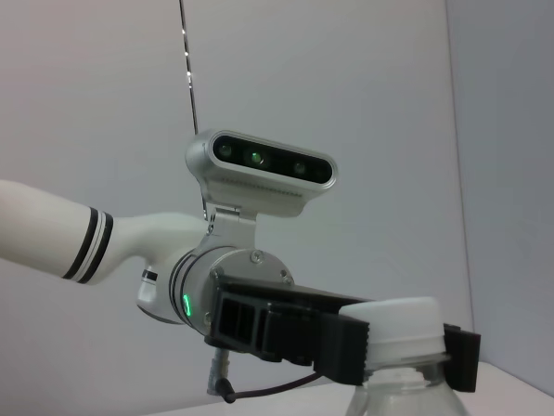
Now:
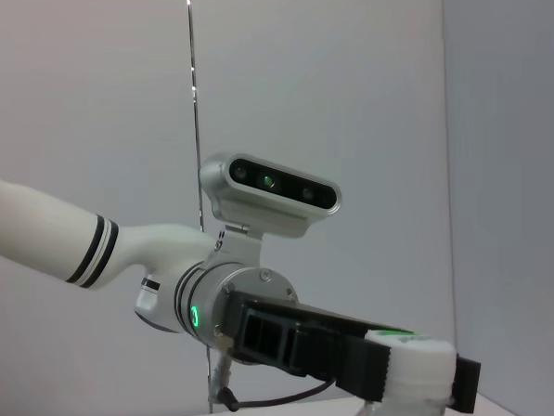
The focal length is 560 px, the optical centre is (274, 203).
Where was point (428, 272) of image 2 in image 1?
[438, 253]
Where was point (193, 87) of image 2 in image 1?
[188, 73]
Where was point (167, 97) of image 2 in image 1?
[162, 85]
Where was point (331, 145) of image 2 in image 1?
[333, 126]
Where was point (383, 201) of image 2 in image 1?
[389, 181]
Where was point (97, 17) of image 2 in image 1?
[86, 5]
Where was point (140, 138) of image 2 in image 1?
[137, 128]
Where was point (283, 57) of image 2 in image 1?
[280, 37]
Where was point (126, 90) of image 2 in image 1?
[120, 79]
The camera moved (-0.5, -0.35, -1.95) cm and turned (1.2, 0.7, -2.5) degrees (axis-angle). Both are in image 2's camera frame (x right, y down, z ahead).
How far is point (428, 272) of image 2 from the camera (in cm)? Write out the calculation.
Same point in image 1: (438, 253)
Lens distortion: small
With the camera's turn undone = (438, 253) rotated by (-1.2, -0.7, 2.5) degrees = (428, 272)
Disparity in x = 428 - 428 = 0 px, too small to triangulate
Estimated depth ~ 84.7 cm
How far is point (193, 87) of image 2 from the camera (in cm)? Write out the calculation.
Same point in image 1: (188, 73)
Lens distortion: small
With the camera's turn undone = (188, 73) rotated by (-1.2, -0.7, 2.5) degrees = (187, 81)
Disparity in x = 187 - 193 = -6 px, too small to triangulate
Estimated depth ~ 76.7 cm
